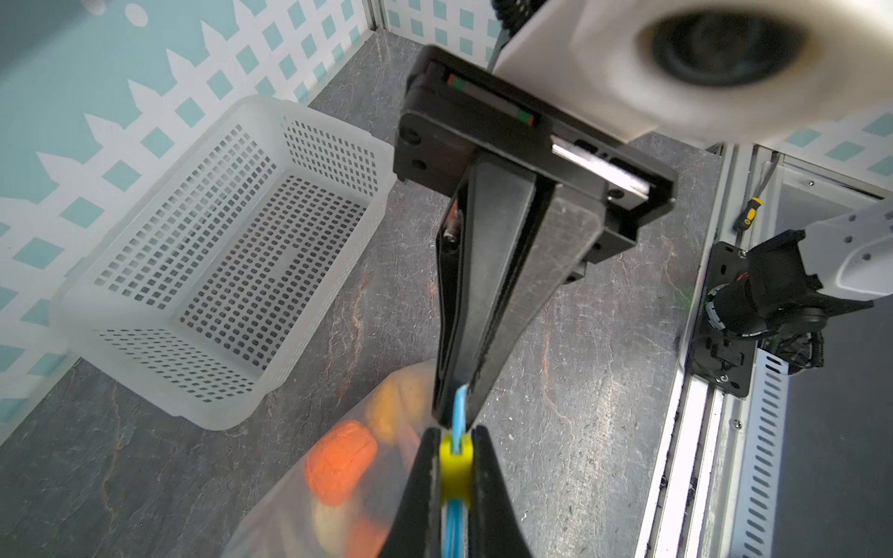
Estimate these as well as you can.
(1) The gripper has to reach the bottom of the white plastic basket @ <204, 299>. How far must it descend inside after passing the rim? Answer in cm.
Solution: approx. 10.0 cm
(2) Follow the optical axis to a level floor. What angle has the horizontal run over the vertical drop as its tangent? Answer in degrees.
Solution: approx. 21°
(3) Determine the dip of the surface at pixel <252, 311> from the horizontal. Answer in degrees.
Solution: approx. 0°
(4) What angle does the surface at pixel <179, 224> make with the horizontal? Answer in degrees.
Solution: approx. 77°
